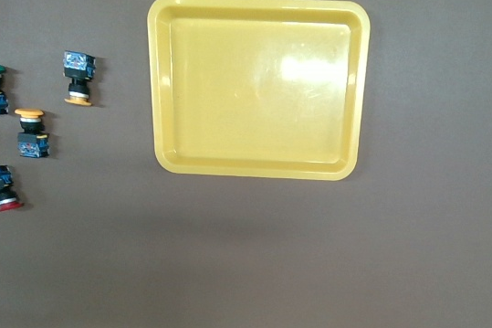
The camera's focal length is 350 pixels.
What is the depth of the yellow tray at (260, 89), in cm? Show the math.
Actual size ≈ 33.1 cm
Edges: (151, 83), (363, 92)
Size in the image = sqrt((363 - 151)^2 + (92 - 83)^2) = 212 px
Distance = focal length * actual size / size in the image = 350 * 33.1 / 212 = 54.6 cm
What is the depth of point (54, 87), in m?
0.59
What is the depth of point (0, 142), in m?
0.62
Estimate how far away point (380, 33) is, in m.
0.54
